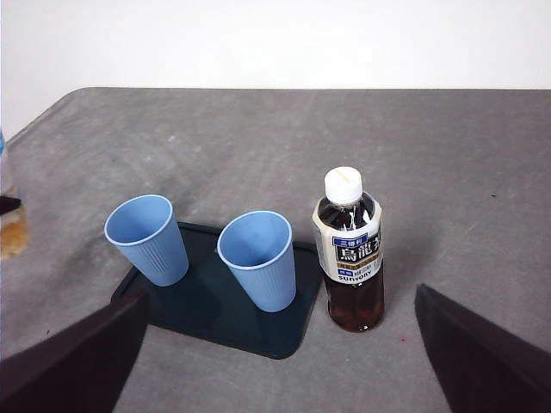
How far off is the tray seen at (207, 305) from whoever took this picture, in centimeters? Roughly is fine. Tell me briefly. The depth of the tray seen at (207, 305) is 50 cm.
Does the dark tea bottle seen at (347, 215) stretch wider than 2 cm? yes
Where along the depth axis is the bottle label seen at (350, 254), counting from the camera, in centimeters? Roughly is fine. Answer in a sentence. The bottle label seen at (350, 254) appears at a camera distance of 34 cm.
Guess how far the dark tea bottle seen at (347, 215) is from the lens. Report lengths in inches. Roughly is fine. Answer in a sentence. The distance between the lens and the dark tea bottle seen at (347, 215) is 13 in.
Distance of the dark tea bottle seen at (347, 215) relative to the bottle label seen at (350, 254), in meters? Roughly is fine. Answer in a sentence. The bottle label seen at (350, 254) and the dark tea bottle seen at (347, 215) sit about 0.04 m from each other.
